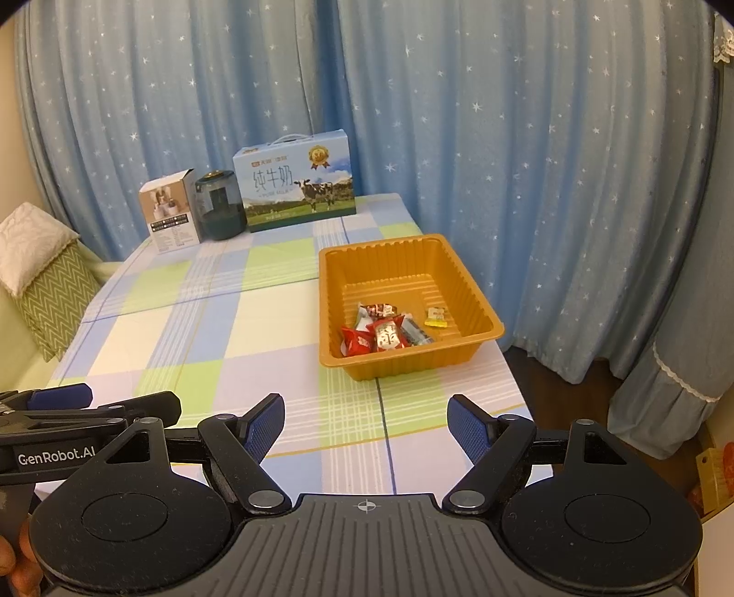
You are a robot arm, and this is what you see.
* **closest between the spot at (x=163, y=284) and the spot at (x=151, y=78):** the spot at (x=163, y=284)
* **dist the spot at (x=537, y=236) to the spot at (x=152, y=410):** 47 inches
* **the spot at (x=534, y=58) compared to the spot at (x=309, y=429), nearer:** the spot at (x=309, y=429)
* **distance from camera to the spot at (x=152, y=410):** 6 inches
* **3D dist the spot at (x=444, y=373) to the spot at (x=309, y=429):** 7 inches
* **estimated depth of the spot at (x=444, y=373):** 17 inches
* **the spot at (x=537, y=236) distance to camera:** 42 inches
* **straight-line distance the spot at (x=163, y=284) to the spot at (x=151, y=78):** 32 inches
